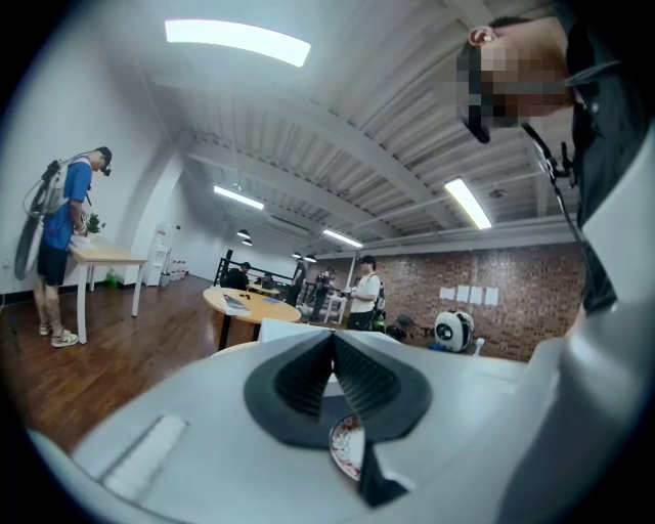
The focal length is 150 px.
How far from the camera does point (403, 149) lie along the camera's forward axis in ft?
5.097

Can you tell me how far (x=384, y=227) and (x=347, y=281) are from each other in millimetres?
2147

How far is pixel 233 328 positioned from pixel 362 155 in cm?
263.6

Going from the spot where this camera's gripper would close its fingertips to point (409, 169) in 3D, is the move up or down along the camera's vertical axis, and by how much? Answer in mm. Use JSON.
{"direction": "up", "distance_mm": 1238}

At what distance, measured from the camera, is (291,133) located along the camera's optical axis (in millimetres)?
1710

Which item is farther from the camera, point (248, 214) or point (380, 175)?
point (248, 214)

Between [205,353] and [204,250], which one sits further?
[204,250]

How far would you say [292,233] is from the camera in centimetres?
473.8

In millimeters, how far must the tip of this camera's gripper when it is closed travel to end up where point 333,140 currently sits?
1844

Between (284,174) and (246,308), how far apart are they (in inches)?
94.47

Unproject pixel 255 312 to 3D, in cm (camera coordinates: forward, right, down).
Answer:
(107.2, -56.3, 43.1)

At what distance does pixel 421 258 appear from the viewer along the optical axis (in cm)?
321.0

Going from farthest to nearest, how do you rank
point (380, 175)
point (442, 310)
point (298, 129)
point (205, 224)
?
point (205, 224), point (442, 310), point (380, 175), point (298, 129)

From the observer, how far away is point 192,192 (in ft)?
8.755

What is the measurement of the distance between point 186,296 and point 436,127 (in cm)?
467.0

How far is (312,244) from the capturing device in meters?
5.072

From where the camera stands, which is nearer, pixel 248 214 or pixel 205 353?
pixel 205 353

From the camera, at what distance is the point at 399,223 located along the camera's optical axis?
341.5 centimetres

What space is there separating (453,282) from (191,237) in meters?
6.122

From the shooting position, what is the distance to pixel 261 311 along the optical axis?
3.794 ft

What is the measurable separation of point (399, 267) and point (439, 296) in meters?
1.253

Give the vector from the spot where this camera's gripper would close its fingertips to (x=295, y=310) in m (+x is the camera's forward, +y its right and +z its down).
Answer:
(1.453, -0.369, 0.524)

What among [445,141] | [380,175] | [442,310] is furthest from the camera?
[442,310]

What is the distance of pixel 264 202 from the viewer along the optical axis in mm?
3977

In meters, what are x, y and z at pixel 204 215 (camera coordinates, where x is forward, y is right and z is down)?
(3.592, -3.525, -1.144)

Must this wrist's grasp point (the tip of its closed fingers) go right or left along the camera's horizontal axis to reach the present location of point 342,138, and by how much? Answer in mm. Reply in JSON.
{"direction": "right", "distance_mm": 125}

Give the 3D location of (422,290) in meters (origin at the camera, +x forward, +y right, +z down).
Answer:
(2.947, 1.952, 0.722)
